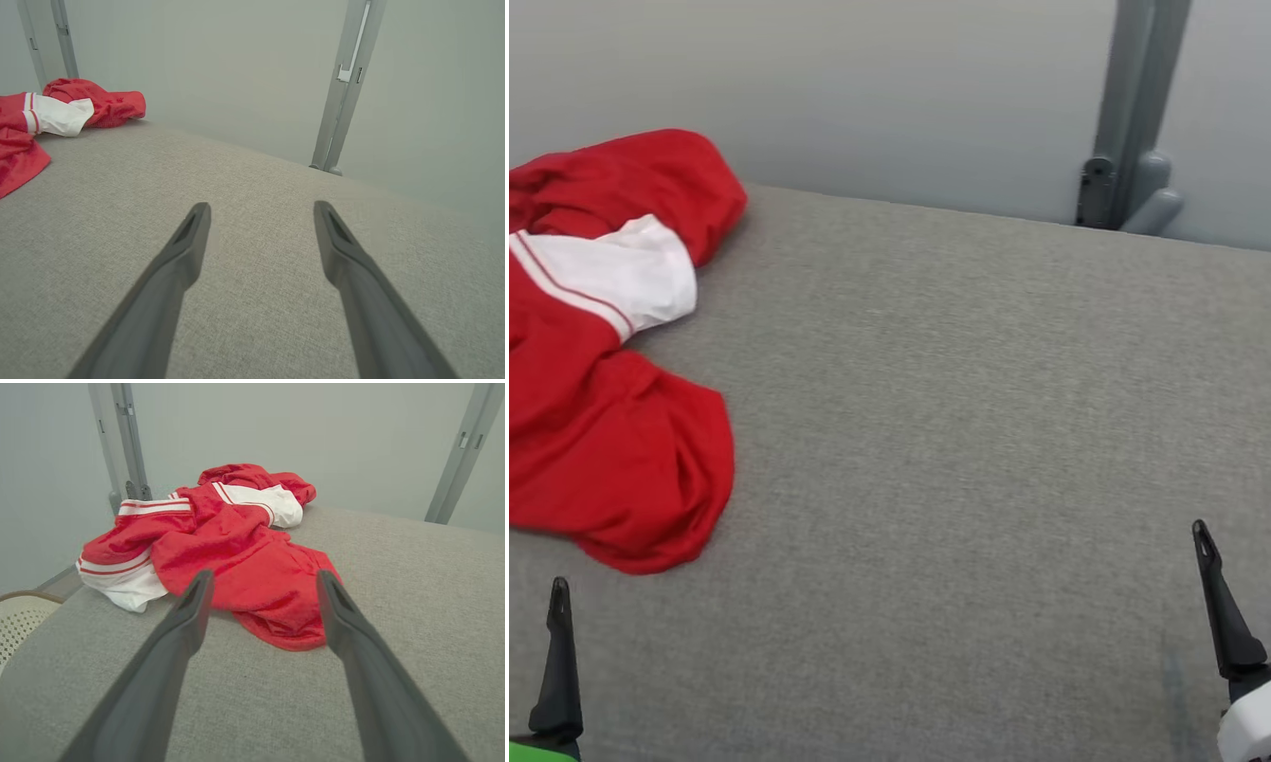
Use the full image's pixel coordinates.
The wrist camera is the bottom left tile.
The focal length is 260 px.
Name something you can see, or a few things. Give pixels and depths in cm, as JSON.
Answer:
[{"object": "garment", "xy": [235, 556], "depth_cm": 28.8}]

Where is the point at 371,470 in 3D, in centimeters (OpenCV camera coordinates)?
(33.4, -28.6, 70.8)

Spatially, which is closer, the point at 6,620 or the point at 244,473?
the point at 244,473

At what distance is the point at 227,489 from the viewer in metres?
0.412

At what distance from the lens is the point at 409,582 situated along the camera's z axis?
11.57 inches

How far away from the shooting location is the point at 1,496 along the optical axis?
58.3 centimetres

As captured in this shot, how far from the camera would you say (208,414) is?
0.757 m

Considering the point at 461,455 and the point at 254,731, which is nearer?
the point at 254,731

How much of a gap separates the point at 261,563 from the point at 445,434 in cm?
67.7

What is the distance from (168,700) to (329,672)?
17.6 centimetres

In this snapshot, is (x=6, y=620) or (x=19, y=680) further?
(x=6, y=620)

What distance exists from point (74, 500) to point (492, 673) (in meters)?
0.946

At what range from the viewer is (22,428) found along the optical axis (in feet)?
1.916

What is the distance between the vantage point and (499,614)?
254 mm

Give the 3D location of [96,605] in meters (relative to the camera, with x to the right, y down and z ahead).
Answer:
(-0.163, 0.034, 0.271)

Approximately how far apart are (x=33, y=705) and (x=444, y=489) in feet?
2.981

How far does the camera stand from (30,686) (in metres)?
0.206

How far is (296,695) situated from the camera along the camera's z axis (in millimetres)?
202
